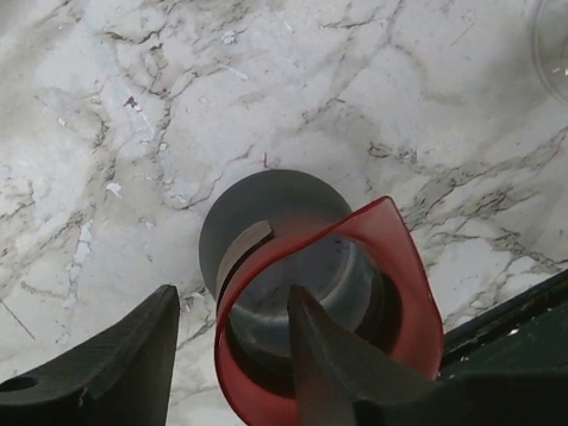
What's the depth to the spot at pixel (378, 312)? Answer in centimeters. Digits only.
18.8

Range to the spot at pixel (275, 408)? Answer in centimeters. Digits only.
15.9

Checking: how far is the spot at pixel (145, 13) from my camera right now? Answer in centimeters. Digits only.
24.1

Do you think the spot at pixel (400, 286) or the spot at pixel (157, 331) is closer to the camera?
spot at pixel (157, 331)

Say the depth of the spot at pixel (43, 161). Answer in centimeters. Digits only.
24.5

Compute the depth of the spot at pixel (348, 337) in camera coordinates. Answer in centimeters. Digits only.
10.0

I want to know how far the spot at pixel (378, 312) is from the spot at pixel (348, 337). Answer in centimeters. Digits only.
9.3

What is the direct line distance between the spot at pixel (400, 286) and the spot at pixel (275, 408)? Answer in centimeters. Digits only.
6.1

